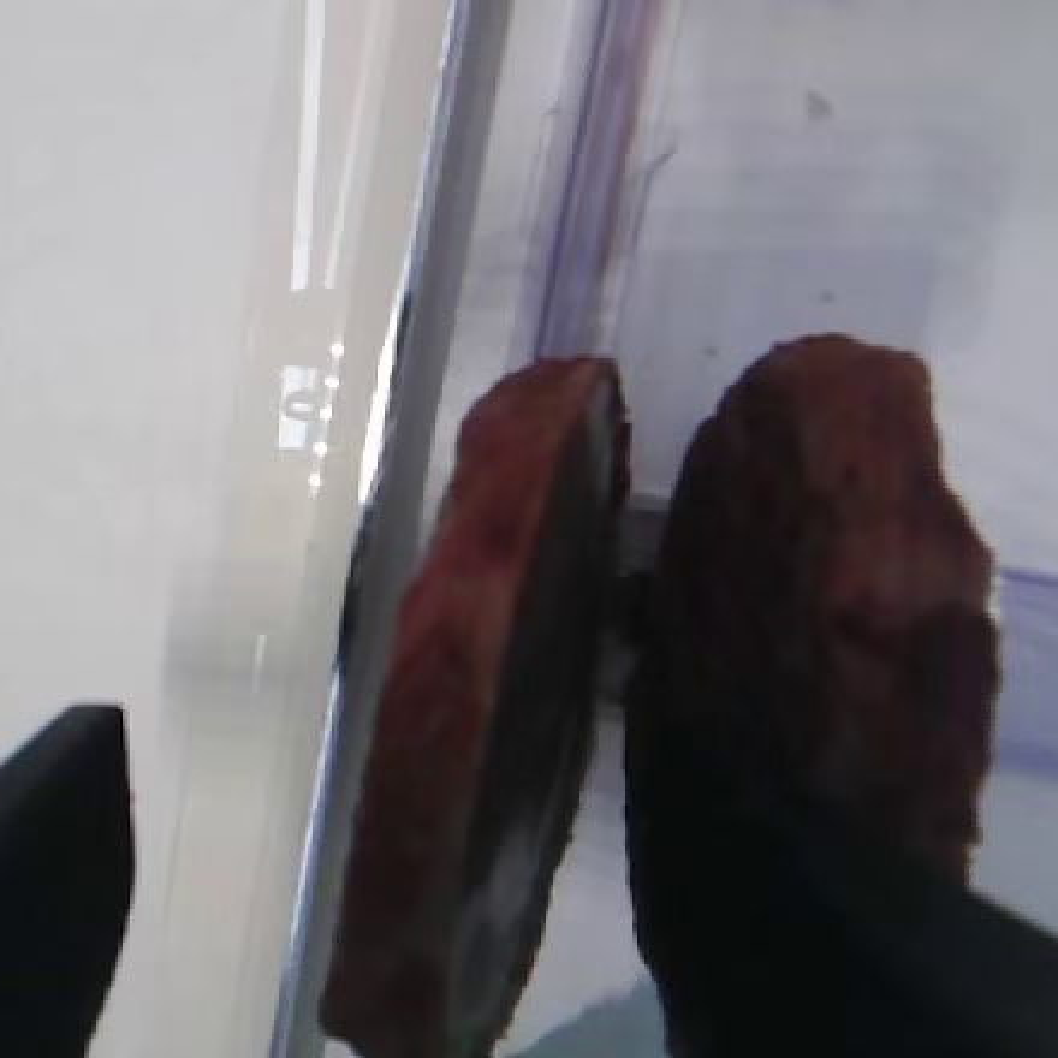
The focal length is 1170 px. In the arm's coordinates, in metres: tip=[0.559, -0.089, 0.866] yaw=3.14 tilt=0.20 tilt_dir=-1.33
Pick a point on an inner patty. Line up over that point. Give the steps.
Inner patty: pixel (472, 720)
Where the gripper would land: (387, 780)
Error right in the picture: about 0.008 m
Error up in the picture: about 0.009 m
Picture right, in the arm's axes = (cos(yaw), sin(yaw)) = (cos(3.14), sin(3.14)) = (-1.000, 0.002)
Picture up, in the arm's axes = (-sin(yaw), cos(yaw)) = (-0.002, -1.000)
Move = error right * picture right + error up * picture up = 0.008 * (-1.000, 0.002) + 0.009 * (-0.002, -1.000) = (-0.008, -0.009) m
New position = tip + move = (0.559, -0.089) + (-0.008, -0.009) = (0.551, -0.098) m
Length of the move = sqrt((-0.008)^2 + (-0.009)^2) = 0.012 m
Already lined up (within 0.02 m)? 0.012 < 0.02, so yes
